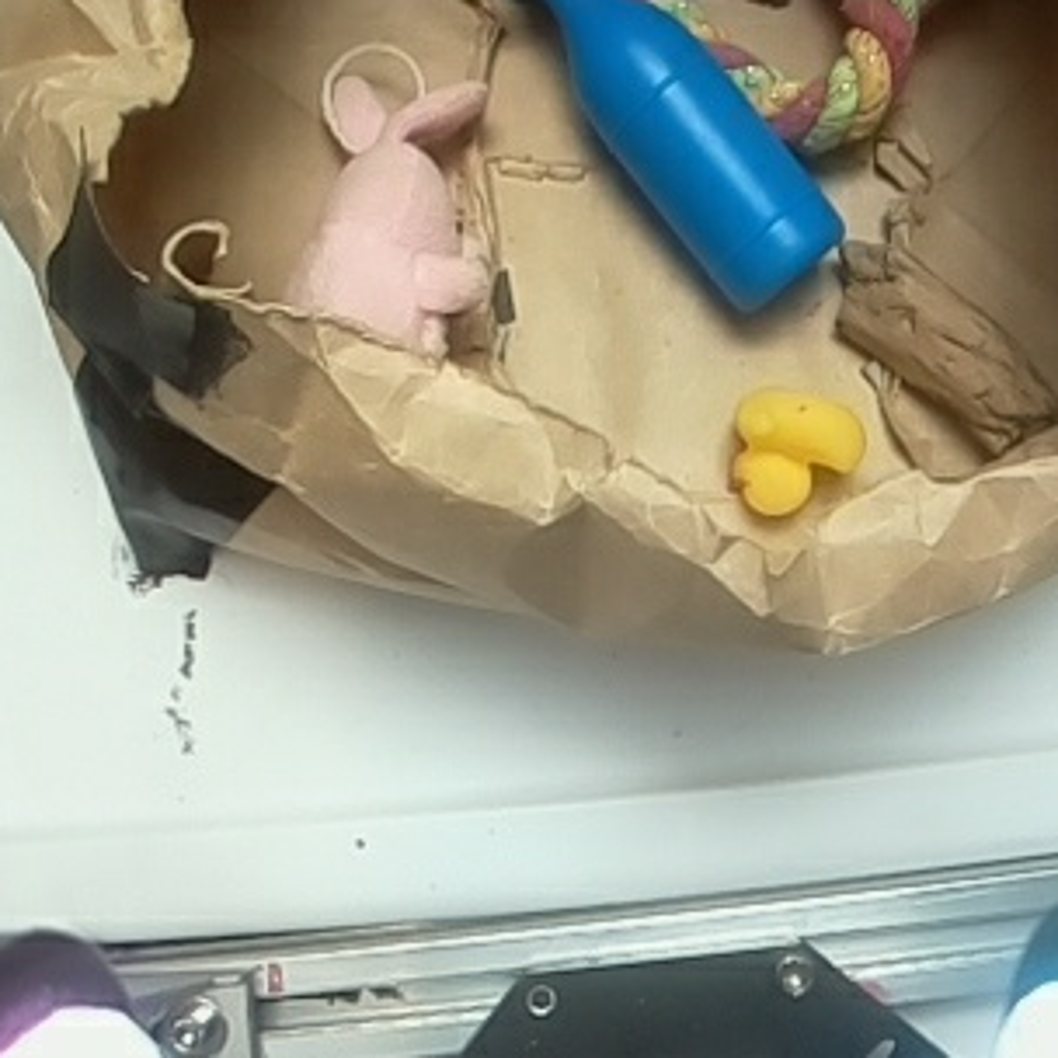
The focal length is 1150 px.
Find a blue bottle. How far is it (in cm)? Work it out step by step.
Location: (725, 182)
Opposite edges: (605, 141), (709, 58)
Size in the image = √((709 − 605)² + (141 − 58)²) = 133 px
Real size ≈ 3.1 cm
Distance = focal length × real size / size in the image = 1150 × 3.1 / 133 = 26.8 cm
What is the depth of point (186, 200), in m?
0.304
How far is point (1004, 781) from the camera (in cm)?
28.5
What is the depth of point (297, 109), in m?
0.306
